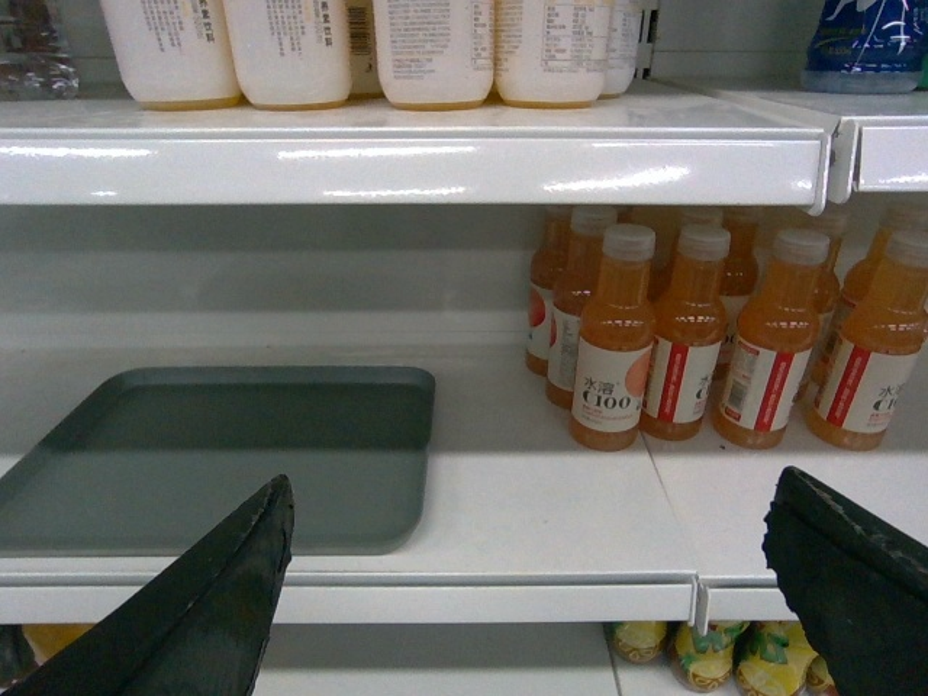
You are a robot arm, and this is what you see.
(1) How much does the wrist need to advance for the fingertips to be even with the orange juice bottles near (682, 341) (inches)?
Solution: 14.3
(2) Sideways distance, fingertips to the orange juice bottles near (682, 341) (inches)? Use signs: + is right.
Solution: +6.4
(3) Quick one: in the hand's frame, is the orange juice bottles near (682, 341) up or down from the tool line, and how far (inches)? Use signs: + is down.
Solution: +6.6
